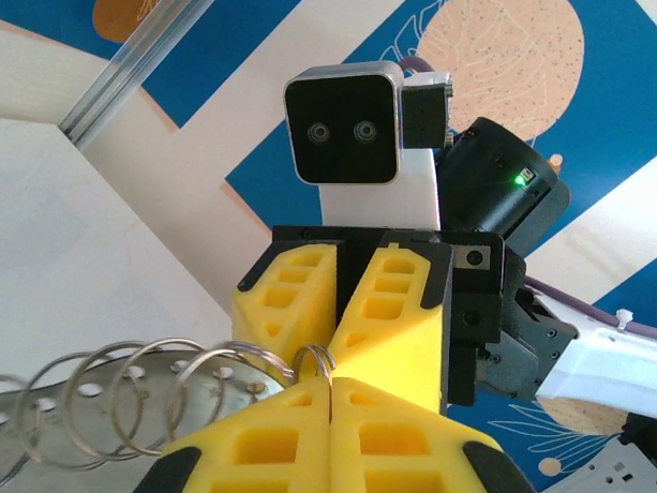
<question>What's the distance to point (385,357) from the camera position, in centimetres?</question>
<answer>Roughly 10.4 centimetres.</answer>
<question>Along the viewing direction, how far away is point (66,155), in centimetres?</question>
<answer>Roughly 61.9 centimetres.</answer>
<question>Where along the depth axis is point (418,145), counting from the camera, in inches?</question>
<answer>Roughly 6.3 inches.</answer>
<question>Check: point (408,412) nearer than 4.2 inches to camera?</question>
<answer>Yep.</answer>
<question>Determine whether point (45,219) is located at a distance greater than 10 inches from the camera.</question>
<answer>Yep.</answer>
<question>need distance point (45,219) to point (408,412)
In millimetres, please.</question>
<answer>Roughly 554 millimetres.</answer>
